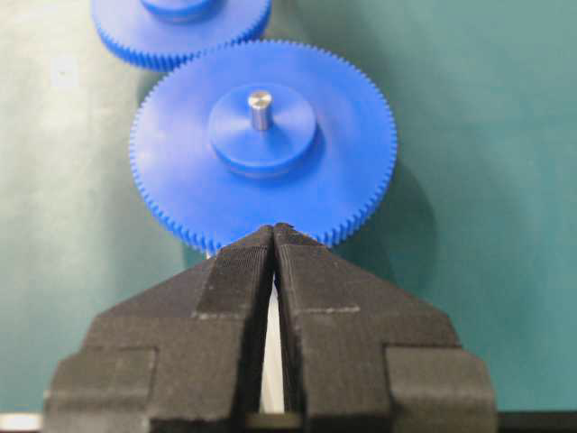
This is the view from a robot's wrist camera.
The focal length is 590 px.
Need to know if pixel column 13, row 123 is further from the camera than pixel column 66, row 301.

yes

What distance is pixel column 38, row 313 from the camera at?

13.2 inches

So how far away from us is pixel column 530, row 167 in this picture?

14.7 inches

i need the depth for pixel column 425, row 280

13.3 inches

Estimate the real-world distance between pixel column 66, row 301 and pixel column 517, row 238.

10.5 inches

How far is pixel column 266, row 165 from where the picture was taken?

12.2 inches

